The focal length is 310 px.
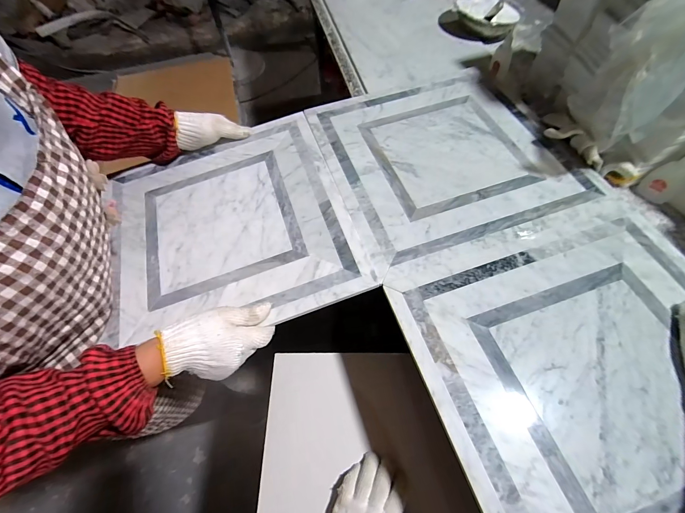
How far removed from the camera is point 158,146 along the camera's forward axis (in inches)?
21.87

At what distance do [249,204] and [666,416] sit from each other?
0.599 metres

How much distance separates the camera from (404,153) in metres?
0.551

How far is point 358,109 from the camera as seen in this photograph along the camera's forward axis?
2.031 ft

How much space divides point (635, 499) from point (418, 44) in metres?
0.884

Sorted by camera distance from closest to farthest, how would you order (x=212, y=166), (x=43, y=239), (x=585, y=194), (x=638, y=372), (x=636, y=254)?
(x=43, y=239)
(x=638, y=372)
(x=636, y=254)
(x=585, y=194)
(x=212, y=166)

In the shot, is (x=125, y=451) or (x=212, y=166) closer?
(x=212, y=166)

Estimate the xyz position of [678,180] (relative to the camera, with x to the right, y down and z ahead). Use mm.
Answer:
(524, -118, 488)

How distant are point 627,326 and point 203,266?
1.890 feet

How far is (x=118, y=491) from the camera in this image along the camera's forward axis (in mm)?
1037

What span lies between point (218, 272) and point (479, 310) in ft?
1.210

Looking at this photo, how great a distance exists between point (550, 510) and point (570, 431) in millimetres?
80

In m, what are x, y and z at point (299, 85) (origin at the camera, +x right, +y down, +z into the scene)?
(-0.300, -1.209, 2.202)

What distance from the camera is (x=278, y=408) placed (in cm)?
52.8

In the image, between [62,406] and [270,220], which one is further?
[270,220]

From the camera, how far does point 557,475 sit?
0.317 meters

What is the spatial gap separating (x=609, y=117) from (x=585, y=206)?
0.439 ft

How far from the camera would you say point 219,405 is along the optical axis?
3.625ft

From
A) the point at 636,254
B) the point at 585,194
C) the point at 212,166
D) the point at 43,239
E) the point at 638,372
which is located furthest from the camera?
the point at 212,166

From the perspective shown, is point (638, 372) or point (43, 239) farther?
point (638, 372)

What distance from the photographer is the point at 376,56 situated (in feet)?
2.426

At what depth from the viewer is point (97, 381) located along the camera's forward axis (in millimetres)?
304

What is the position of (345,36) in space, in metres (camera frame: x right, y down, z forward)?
(0.007, -0.568, 0.806)
